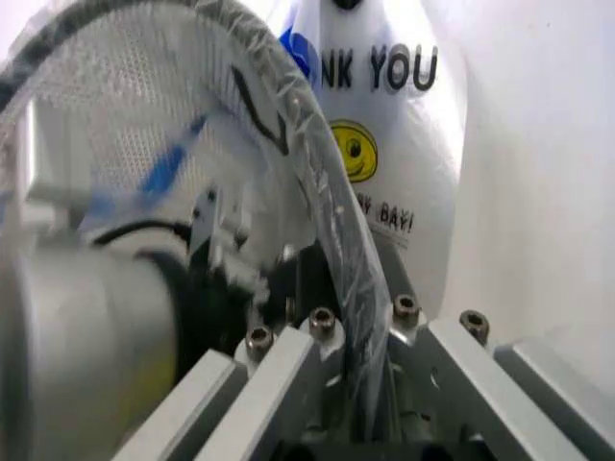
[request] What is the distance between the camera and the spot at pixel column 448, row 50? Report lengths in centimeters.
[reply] Around 35.4 centimeters
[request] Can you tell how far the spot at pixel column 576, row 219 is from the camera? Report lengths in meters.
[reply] Around 0.436 meters
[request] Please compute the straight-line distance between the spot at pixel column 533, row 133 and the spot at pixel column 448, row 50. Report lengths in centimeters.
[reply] Around 16.5 centimeters
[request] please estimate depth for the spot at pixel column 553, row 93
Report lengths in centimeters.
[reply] Around 39.7 centimeters
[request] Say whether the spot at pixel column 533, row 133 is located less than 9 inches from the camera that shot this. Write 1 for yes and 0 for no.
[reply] 0
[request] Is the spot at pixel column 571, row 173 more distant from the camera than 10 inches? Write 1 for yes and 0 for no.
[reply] 1
